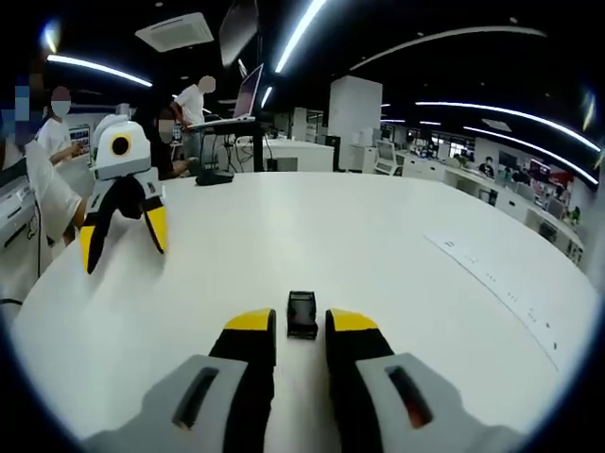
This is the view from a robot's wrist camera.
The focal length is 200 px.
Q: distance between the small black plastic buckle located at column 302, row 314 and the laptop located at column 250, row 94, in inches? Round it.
34

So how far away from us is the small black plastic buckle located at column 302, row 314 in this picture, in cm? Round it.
12

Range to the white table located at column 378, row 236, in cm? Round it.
25

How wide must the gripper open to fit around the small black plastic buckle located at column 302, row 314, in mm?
19

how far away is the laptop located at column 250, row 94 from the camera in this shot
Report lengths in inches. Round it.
27

